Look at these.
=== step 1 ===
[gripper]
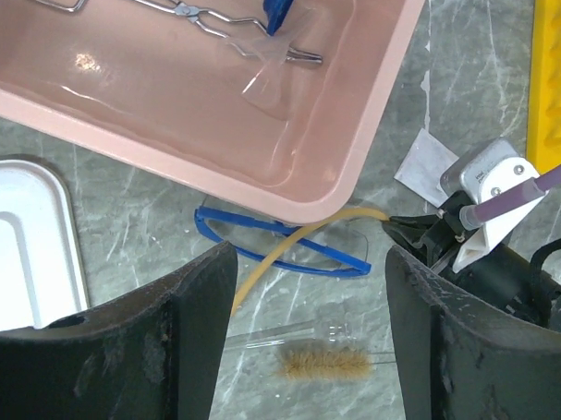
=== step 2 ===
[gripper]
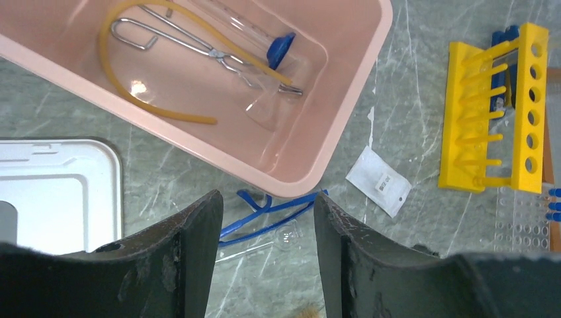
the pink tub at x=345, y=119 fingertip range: 0.121 m.
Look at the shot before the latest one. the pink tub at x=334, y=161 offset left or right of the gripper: Right: 0.009 m.
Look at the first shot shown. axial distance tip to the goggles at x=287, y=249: 0.115 m.
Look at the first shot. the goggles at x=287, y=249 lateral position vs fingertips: Left: 0.031 m.
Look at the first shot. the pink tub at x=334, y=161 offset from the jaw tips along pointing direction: 0.090 m.
